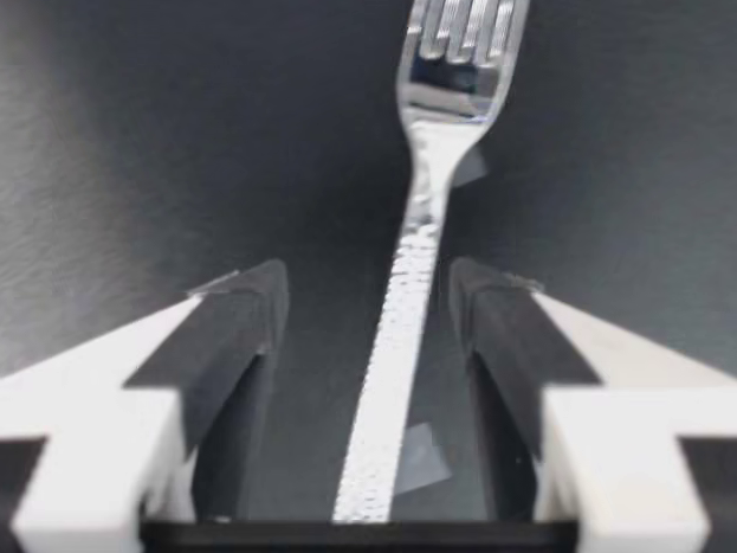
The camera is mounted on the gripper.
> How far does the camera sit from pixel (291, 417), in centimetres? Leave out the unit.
22.0
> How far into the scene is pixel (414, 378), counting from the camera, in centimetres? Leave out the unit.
21.5
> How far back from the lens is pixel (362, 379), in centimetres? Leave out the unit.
21.6
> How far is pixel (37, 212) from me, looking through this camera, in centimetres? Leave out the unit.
20.8
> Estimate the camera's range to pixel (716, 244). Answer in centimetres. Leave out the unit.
19.9
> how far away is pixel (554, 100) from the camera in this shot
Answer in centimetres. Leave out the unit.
19.1
